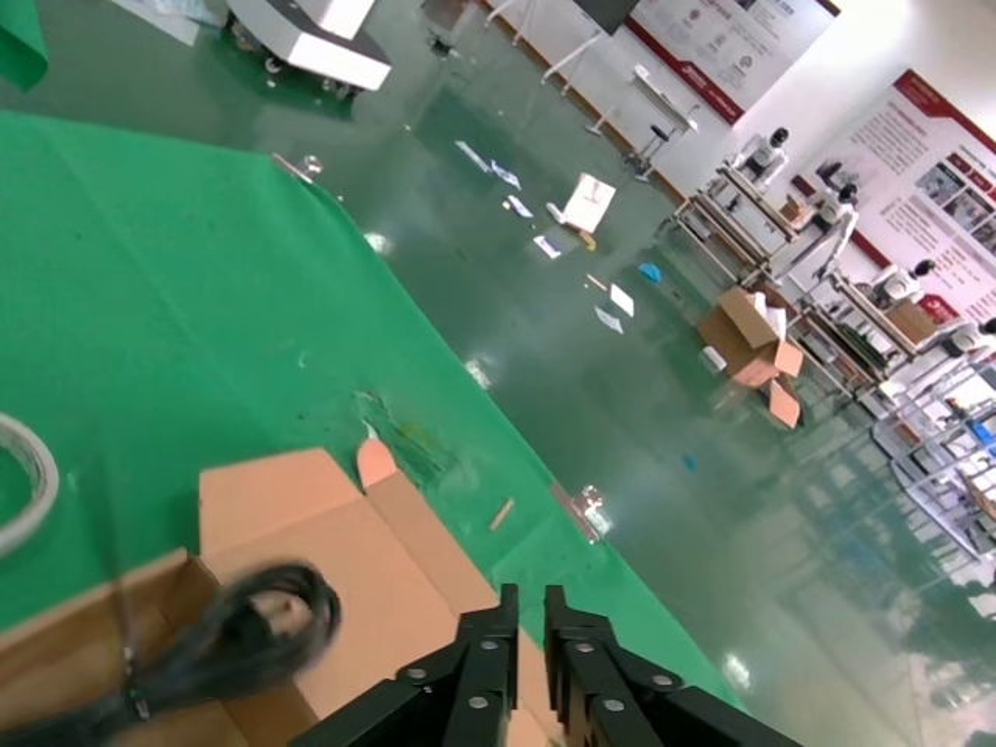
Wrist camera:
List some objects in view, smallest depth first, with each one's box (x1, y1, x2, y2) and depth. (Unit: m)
- white tape roll: [0, 414, 59, 557]; 0.345 m
- open cardboard box: [0, 450, 562, 747]; 0.450 m
- white wheeled machine: [229, 0, 391, 100]; 2.579 m
- open cardboard box: [699, 288, 803, 426]; 3.806 m
- white robot: [868, 260, 935, 311]; 5.966 m
- white robot: [773, 184, 859, 282]; 6.076 m
- red white wall poster: [794, 70, 996, 321]; 6.222 m
- white robot: [730, 128, 789, 191]; 6.263 m
- red white wall poster: [627, 0, 840, 123]; 6.471 m

